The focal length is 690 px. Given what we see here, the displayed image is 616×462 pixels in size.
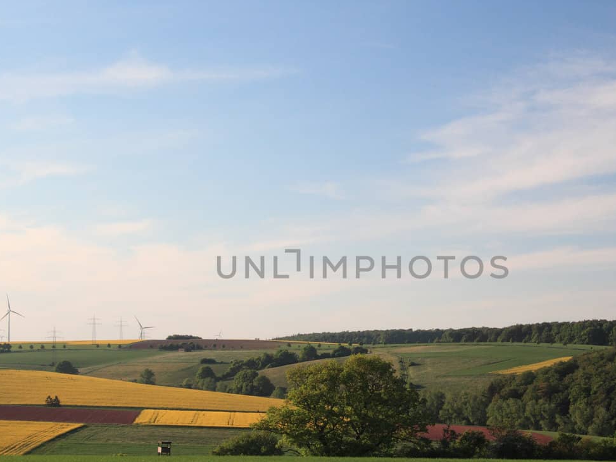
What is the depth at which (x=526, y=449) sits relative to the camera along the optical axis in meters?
47.3

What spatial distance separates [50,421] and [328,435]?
31.0 meters

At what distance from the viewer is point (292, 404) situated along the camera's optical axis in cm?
5336

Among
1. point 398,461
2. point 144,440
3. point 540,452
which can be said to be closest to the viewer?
point 398,461

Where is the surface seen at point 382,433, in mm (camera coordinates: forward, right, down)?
(51030, 5577, 15259)

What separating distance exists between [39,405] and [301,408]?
41580mm

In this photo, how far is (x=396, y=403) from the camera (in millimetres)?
51824

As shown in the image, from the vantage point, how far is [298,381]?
54001 mm

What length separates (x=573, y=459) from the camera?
46.5 m

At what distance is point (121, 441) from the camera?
60660mm

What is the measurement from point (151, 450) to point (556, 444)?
106ft

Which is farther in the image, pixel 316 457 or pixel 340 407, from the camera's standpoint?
pixel 340 407

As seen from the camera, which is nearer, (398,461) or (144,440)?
(398,461)

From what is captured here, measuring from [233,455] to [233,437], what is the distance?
8764 millimetres

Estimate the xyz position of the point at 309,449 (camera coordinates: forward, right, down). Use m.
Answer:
(52.31, 0.17, 16.80)

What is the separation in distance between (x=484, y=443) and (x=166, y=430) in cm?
3295

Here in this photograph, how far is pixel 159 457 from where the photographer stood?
129 feet

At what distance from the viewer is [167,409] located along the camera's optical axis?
7921 centimetres

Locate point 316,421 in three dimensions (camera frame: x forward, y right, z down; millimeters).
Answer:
(52130, 655, 14604)

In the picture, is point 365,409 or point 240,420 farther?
point 240,420

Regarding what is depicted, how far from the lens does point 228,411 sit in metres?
79.5

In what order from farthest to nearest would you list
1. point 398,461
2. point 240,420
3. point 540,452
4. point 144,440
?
point 240,420, point 144,440, point 540,452, point 398,461

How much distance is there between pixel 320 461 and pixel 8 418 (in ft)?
146
